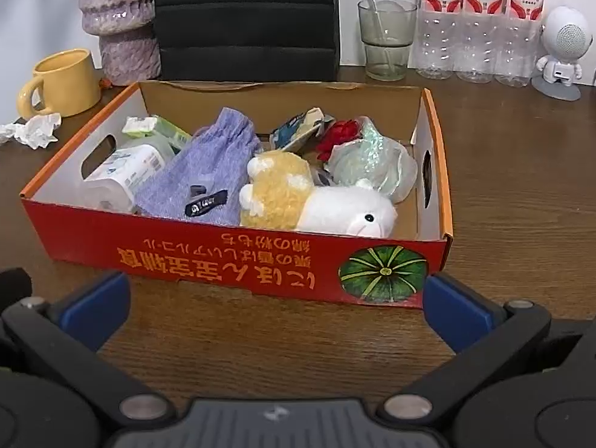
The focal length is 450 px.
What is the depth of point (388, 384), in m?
0.26
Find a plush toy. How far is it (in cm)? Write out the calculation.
Pixel: (281, 197)
Opposite edges: (242, 187), (387, 199)
Span in the image = √((387 − 242)² + (199 − 187)²) = 145 px
Actual span ≈ 11.2 cm
Distance from the camera = focal length × actual span ÷ span in the image = 450 × 11.2 ÷ 145 = 34.8 cm
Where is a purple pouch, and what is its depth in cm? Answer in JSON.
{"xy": [201, 184], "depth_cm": 40.8}
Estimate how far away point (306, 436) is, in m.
0.05
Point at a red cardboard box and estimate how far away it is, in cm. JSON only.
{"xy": [369, 271], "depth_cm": 28.7}
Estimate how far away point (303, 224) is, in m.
0.33
